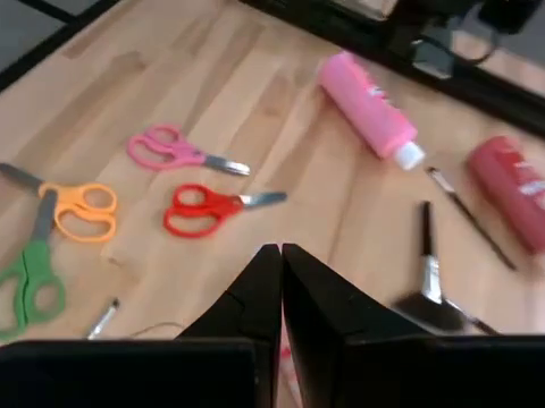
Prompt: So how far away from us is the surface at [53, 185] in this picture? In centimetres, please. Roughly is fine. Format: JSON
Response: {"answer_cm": 32}

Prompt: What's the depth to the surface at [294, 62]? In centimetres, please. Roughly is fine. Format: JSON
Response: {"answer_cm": 50}

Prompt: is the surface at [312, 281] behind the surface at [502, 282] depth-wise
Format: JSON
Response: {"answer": false}

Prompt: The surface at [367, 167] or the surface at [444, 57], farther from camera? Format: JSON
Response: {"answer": "surface at [444, 57]"}

